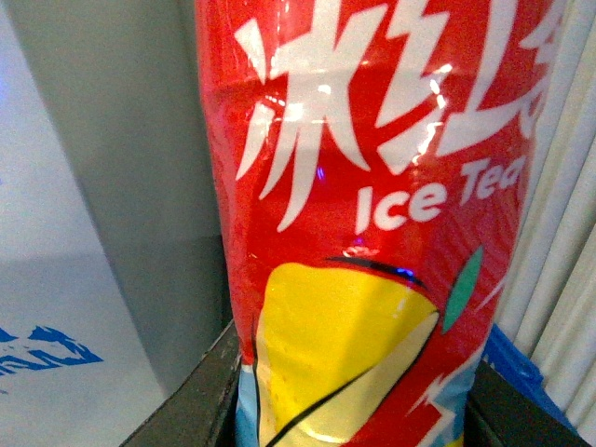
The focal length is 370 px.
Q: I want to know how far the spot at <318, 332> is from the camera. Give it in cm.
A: 5.9cm
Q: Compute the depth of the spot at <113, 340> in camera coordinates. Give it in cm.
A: 30.5cm
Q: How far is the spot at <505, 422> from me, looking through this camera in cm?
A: 6.3cm
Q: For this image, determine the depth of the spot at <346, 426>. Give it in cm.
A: 6.0cm
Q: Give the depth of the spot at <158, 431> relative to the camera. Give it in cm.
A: 6.0cm
